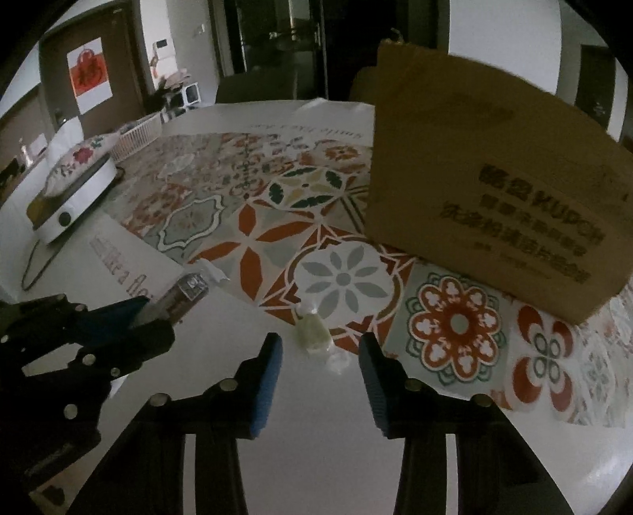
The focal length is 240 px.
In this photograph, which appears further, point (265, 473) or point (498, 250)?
point (498, 250)

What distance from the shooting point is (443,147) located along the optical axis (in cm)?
11.0

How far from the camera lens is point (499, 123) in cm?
8.1

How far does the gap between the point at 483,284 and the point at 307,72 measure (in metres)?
1.684

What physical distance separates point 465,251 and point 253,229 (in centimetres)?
18.0

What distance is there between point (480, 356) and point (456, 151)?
5.09 inches

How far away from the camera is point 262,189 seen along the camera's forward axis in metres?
0.261

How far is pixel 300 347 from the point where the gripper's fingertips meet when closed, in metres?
0.024

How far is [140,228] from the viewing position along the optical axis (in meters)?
0.242

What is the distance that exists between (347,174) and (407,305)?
0.180 metres

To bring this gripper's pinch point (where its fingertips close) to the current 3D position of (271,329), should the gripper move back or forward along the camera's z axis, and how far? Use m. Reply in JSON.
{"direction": "forward", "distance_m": 0.027}

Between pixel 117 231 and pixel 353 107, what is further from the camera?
pixel 353 107

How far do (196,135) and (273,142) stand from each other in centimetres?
26.7

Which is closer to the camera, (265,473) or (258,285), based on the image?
(265,473)

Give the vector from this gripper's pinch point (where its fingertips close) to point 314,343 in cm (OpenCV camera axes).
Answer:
(-0.5, 0.5, 1.1)

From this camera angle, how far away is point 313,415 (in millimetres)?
121

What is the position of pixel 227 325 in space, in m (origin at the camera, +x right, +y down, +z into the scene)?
(-0.065, 0.036, 0.159)

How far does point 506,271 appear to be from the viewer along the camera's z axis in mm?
142

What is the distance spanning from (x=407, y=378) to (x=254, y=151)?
0.368 metres

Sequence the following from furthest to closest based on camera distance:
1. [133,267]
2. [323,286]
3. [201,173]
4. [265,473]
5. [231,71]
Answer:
[231,71] > [201,173] > [133,267] > [323,286] > [265,473]

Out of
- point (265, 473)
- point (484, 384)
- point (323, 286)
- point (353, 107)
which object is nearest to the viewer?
point (265, 473)

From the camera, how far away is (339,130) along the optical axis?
1.242 ft

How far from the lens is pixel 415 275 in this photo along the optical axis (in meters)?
0.176

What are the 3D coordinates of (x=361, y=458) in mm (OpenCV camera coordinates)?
(22, 100, 103)

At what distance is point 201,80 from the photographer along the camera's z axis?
135.3 cm

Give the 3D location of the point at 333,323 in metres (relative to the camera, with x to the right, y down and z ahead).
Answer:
(0.008, 0.033, 0.157)

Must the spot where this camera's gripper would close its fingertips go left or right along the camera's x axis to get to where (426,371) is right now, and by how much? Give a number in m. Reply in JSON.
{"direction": "right", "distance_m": 0.064}
